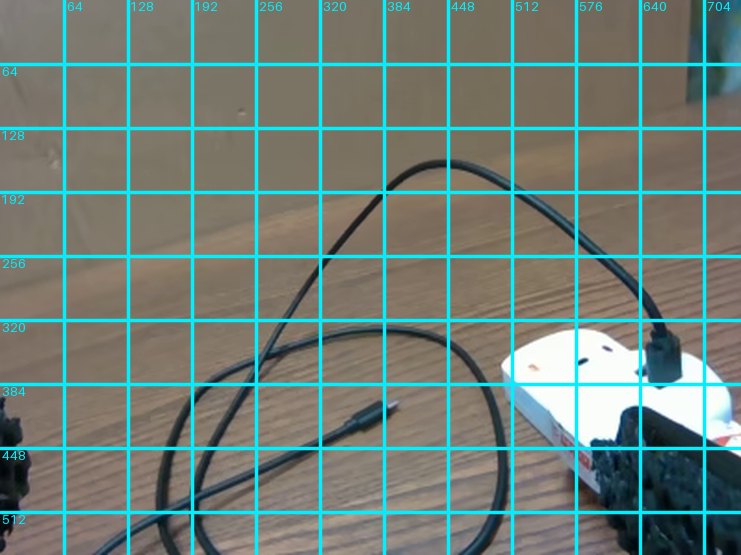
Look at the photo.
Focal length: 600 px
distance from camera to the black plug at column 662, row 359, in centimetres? Along the camera's viewing axis, the black plug at column 662, row 359 is 25.3 cm out.
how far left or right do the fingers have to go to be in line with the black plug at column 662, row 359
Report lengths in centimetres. Laterally, the black plug at column 662, row 359 lies away from the gripper tips by 14.3 cm to the right.
